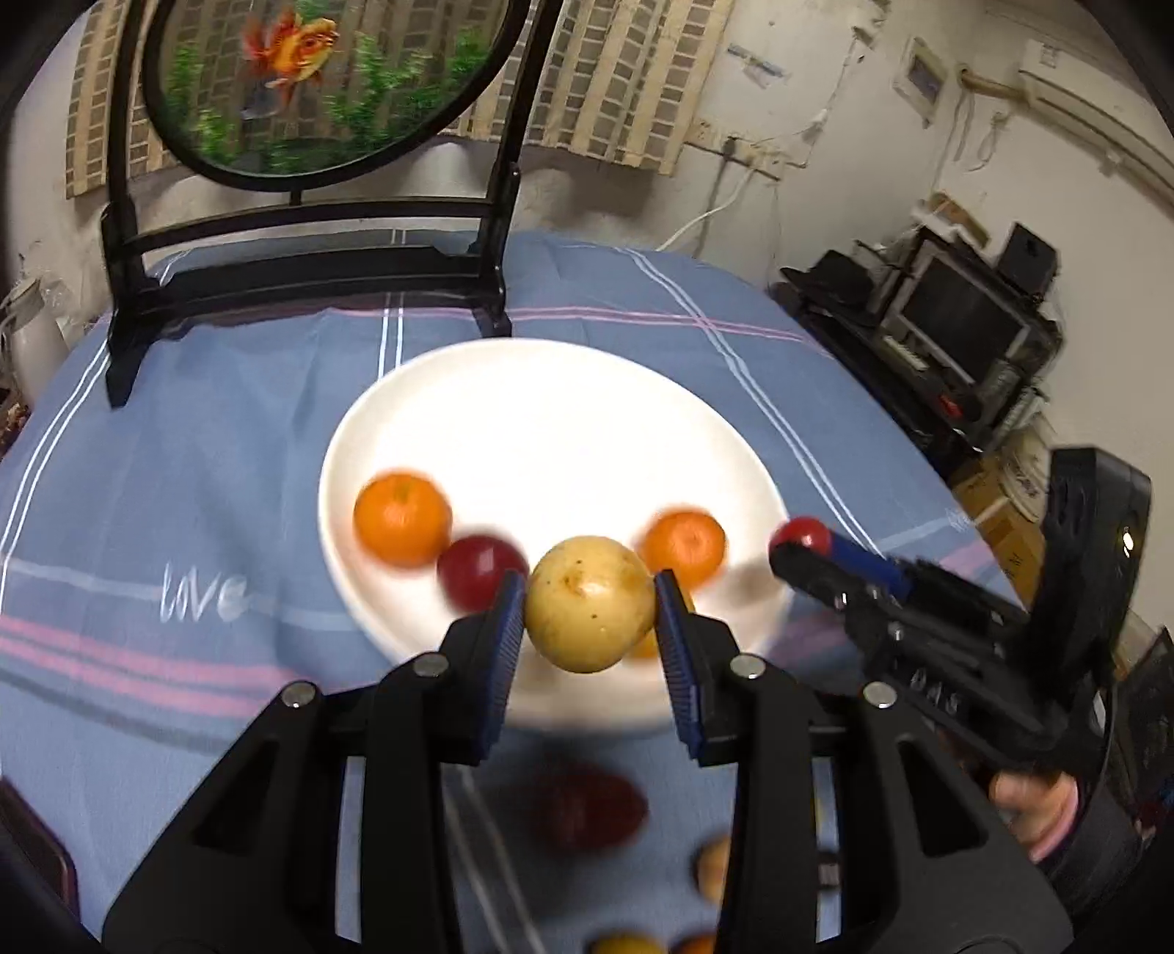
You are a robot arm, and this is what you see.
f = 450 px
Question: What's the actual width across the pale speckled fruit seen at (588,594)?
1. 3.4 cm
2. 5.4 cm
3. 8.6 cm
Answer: 1

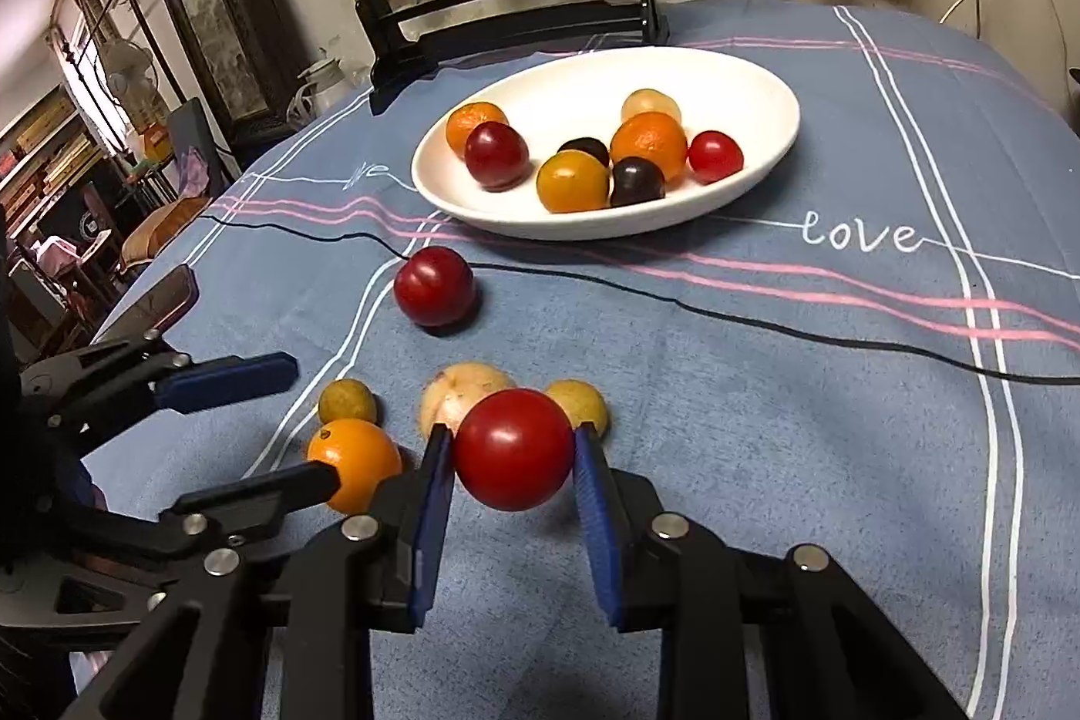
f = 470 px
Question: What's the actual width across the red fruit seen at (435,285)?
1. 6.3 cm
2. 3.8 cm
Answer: 2

